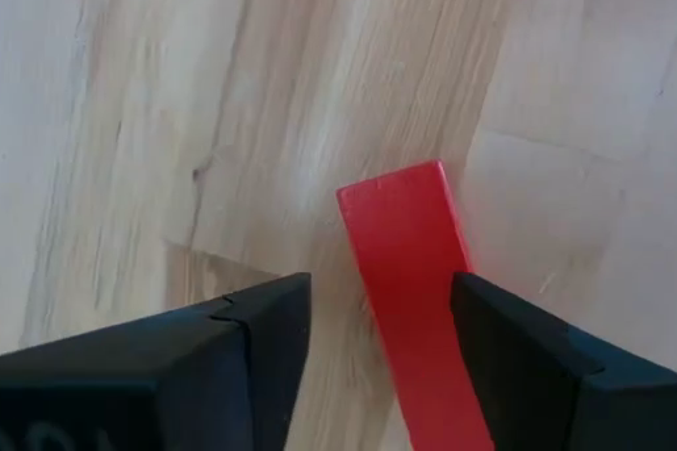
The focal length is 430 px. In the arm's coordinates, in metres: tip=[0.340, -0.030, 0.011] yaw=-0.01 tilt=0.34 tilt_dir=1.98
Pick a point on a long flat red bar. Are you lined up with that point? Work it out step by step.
Long flat red bar: at (417, 293)
Going straight down, the gripper lands at: (382, 290)
Gap right in the image ≈ 0.009 m
Gap up in the image ≈ 0.000 m
Image right, in the arm's axes = (cos(yaw), sin(yaw)) = (cos(-0.01), sin(-0.01)) = (1.000, -0.010)
Image up, in the arm's axes = (-sin(yaw), cos(yaw)) = (0.010, 1.000)
Move = gap right * image right + gap up * image up = 0.009 * (1.000, -0.010) + 0.000 * (0.010, 1.000) = (0.009, 0.000) m
Goal = tip + move = (0.340, -0.030) + (0.009, 0.000) = (0.349, -0.030) m
Length of the move = sqrt(0.009^2 + 0.000^2) = 0.009 m
Lined up (within 0.02 m)? 0.009 < 0.02, so yes
